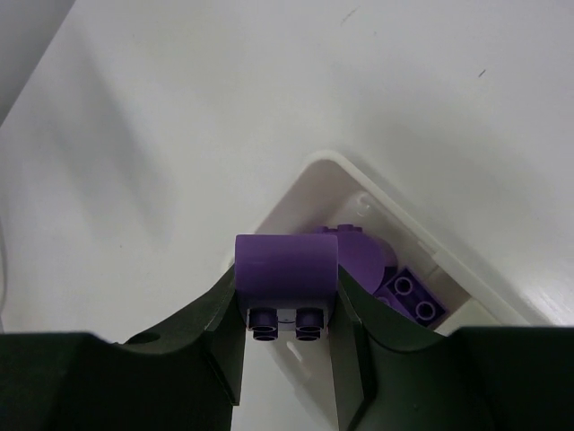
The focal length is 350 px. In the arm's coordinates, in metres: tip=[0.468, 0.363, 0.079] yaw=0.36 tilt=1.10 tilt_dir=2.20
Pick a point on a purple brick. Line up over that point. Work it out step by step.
Purple brick: at (285, 264)
Going straight down, the gripper lands at: (353, 275)
Error right in the image: about 0.019 m (measured in the arm's xy plane; from this camera angle, the point appears left of the landing spot)
Error up in the image: about 0.000 m
Image right, in the arm's axes = (cos(yaw), sin(yaw)) = (cos(0.36), sin(0.36)) = (0.936, 0.352)
Image up, in the arm's axes = (-sin(yaw), cos(yaw)) = (-0.352, 0.936)
Move = error right * image right + error up * image up = 0.019 * (0.936, 0.352) + 0.000 * (-0.352, 0.936) = (0.018, 0.007) m
Target = tip + move = (0.468, 0.363) + (0.018, 0.007) = (0.486, 0.370) m
Length of the move = sqrt(0.018^2 + 0.007^2) = 0.019 m
Lined up before moving (within 0.02 m)? 0.019 < 0.02, so yes
